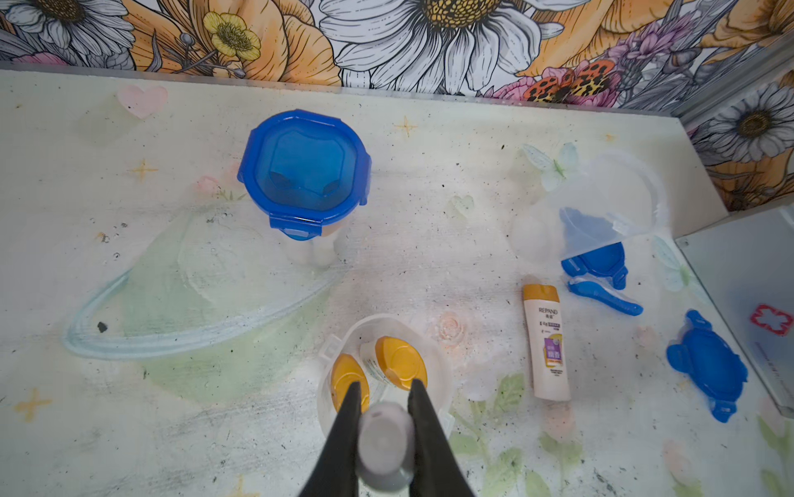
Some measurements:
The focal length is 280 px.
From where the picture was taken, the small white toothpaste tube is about 7 centimetres away.
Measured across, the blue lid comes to 9 centimetres.
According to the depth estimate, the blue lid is 19 centimetres from the camera.
